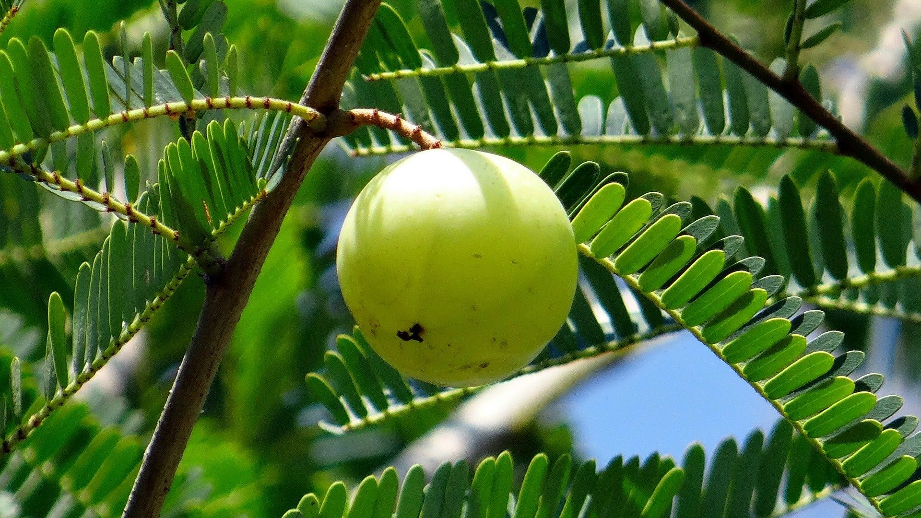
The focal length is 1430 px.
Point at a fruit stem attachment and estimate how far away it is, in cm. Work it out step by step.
Location: (391, 125)
Edge pixels: (346, 111), (440, 142)
Size in pixels = sqrt((440 - 346)^2 + (142 - 111)^2) = 99 px
Physical size ≈ 1.4 cm
Depth = focal length * physical size / size in pixels = 1430 * 1.4 / 99 = 20.2 cm
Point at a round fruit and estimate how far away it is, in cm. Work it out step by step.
Location: (458, 265)
Edge pixels: (366, 188), (548, 341)
Size in pixels = sqrt((548 - 366)^2 + (341 - 188)^2) = 238 px
Physical size ≈ 3.1 cm
Depth = focal length * physical size / size in pixels = 1430 * 3.1 / 238 = 18.6 cm
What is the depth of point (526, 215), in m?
0.188
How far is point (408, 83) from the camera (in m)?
0.262
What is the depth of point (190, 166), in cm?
19.9
